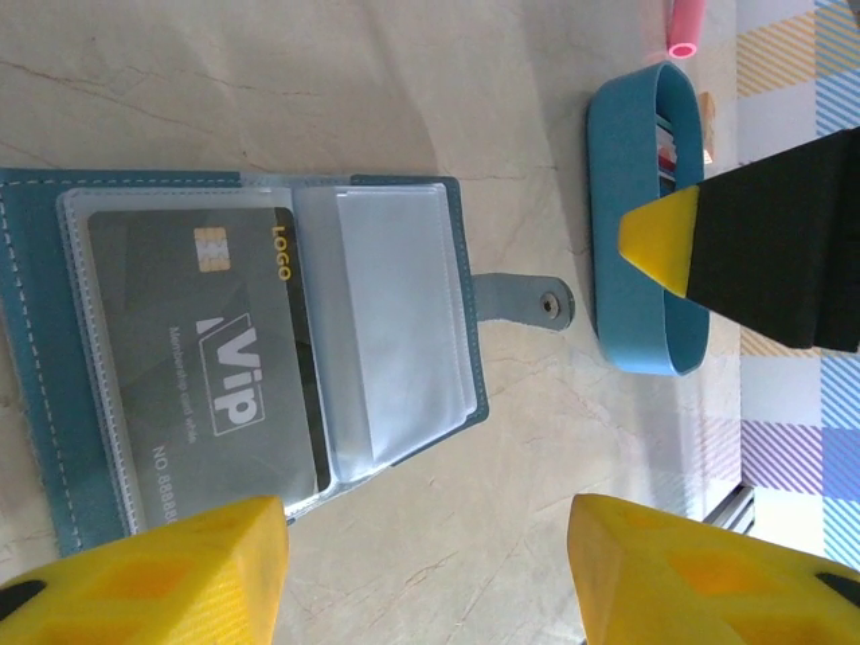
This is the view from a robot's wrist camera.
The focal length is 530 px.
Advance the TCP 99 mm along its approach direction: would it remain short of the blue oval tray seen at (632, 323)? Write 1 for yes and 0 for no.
1
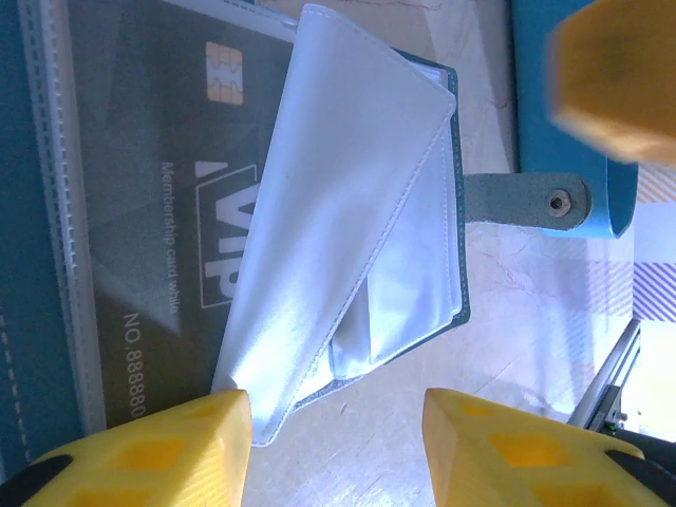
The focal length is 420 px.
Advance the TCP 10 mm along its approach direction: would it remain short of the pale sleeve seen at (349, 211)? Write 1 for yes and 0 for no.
1
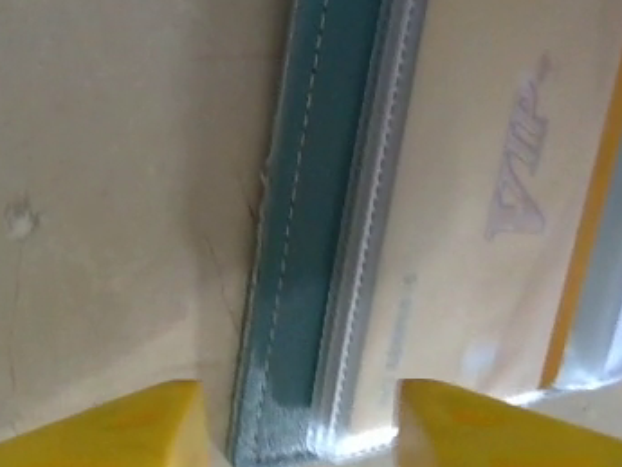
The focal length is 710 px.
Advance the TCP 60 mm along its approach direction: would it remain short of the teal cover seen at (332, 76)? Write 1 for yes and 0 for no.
0
